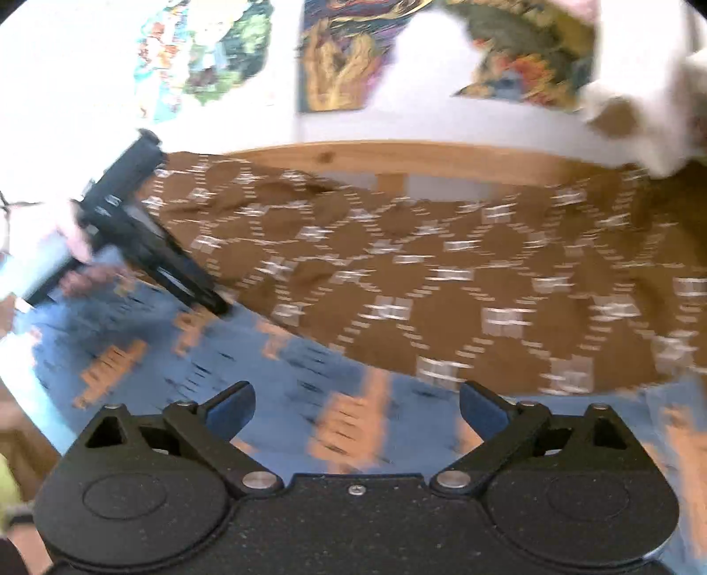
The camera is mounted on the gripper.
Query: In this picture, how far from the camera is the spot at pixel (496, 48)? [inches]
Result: 15.1
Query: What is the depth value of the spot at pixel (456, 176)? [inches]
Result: 17.6
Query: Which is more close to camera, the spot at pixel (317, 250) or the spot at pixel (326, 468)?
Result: spot at pixel (326, 468)
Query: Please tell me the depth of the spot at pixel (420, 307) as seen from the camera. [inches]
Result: 10.3
